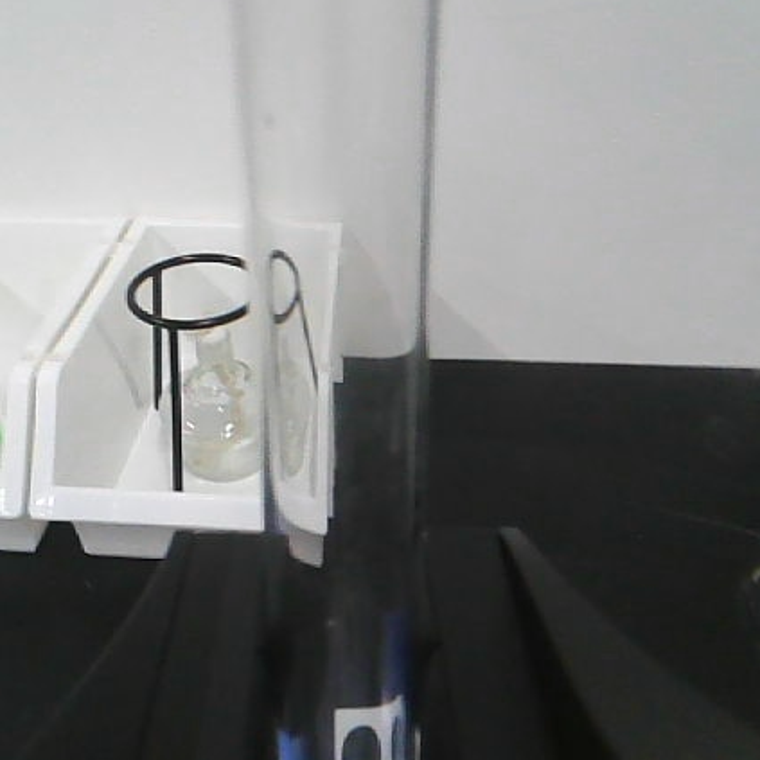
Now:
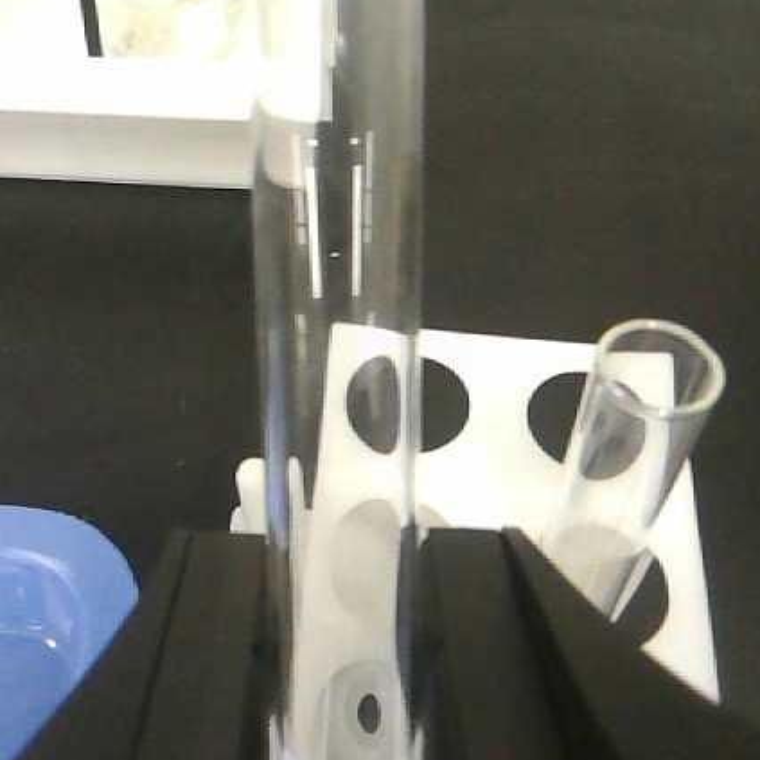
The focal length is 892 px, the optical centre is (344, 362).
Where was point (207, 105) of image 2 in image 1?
[251, 523]
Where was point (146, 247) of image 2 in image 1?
hidden
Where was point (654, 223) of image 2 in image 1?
hidden
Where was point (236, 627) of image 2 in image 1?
on the gripper
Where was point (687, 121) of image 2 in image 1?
[571, 520]
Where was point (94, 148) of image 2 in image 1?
hidden
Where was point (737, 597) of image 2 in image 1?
out of view
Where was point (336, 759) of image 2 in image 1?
out of view
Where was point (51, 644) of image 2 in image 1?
out of view
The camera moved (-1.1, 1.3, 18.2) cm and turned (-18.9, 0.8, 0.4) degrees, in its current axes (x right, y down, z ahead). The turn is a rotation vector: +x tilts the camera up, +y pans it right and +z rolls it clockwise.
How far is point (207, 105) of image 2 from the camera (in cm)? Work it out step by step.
Same point in image 1: (251, 523)
Lens distortion: small
Without the rotation = (251, 523) rotated by (18.9, -0.8, -0.4) degrees = (239, 227)
Parallax in y = 227 − 105 = 122 px
Pixels from centre = 227 − 362 = -135 px
Depth = (focal length × move down − pixels from centre × move ahead) / parallax = (892 × 1.3 − (-135) × 18.2) / 122 = (1159.6 − (-2457)) / 122 = 3616.6 / 122 = 29.6 cm
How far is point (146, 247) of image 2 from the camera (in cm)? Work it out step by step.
Same point in image 1: hidden, so can't triangulate
Estimated depth ≈ 33.9 cm
